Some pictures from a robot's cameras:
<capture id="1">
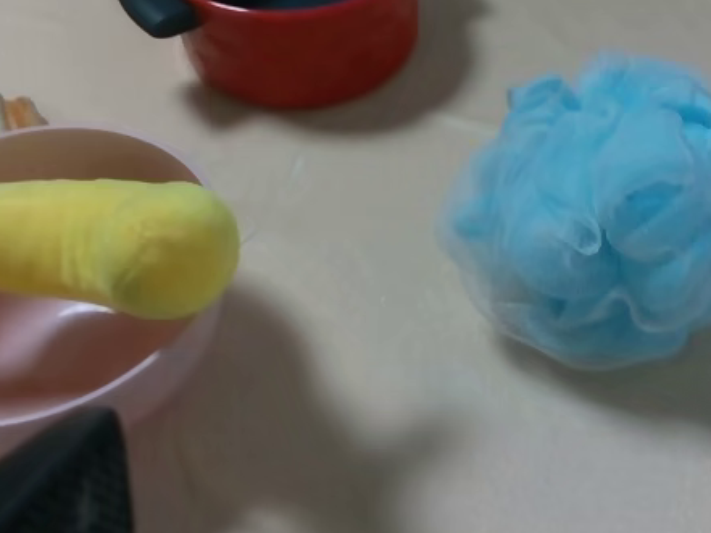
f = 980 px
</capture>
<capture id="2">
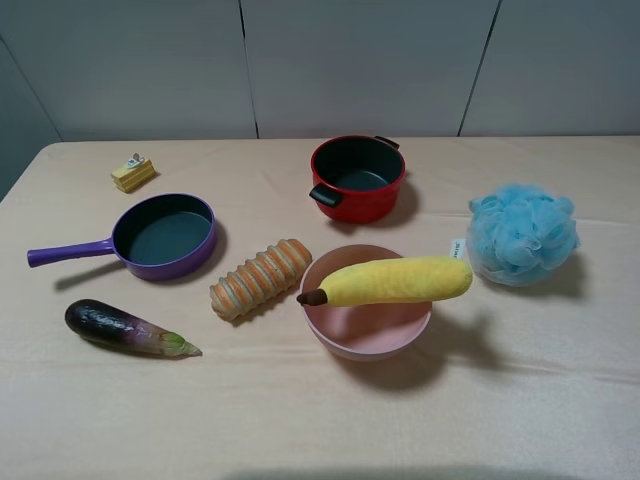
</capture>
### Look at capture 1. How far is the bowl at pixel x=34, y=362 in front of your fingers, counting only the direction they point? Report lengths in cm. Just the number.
28.2

